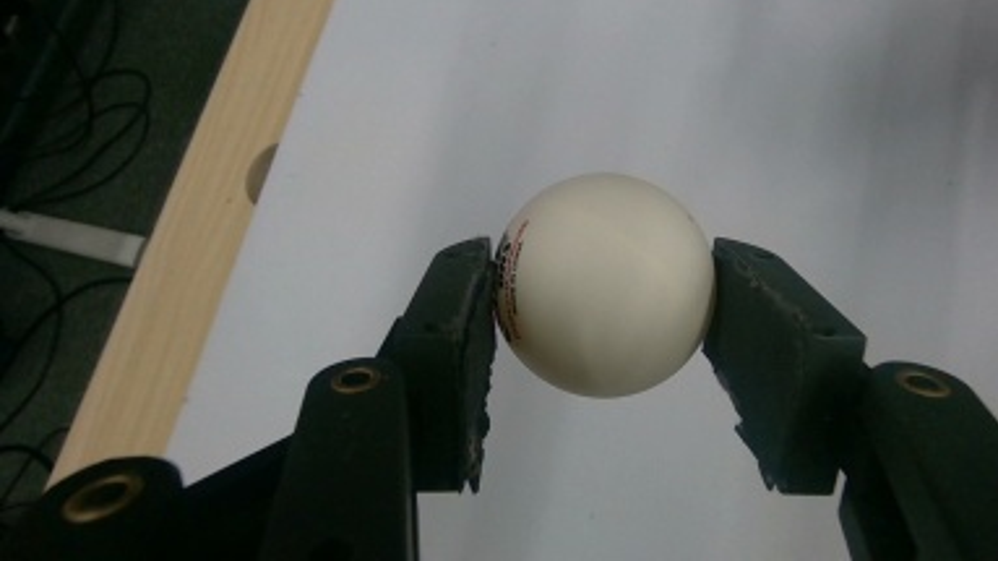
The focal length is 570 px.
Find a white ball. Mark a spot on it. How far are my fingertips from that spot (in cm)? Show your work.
Where the fingertips would meet: pixel (600, 285), depth ≈ 11.4 cm
White ball: pixel (605, 285), depth ≈ 7.8 cm
Forward = object depth − fingertip depth = 7.8 − 11.4 = -3.6 cm
Right of the fingertips ≈ -0.2 cm
Down from the fingertips ≈ -0.2 cm
Distance = √(forward² + right² + down²) = √((-3.6)² + (-0.2)² + (-0.2)²) = 3.6 cm
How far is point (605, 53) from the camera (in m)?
0.33
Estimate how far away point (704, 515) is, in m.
0.26
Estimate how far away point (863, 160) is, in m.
0.28
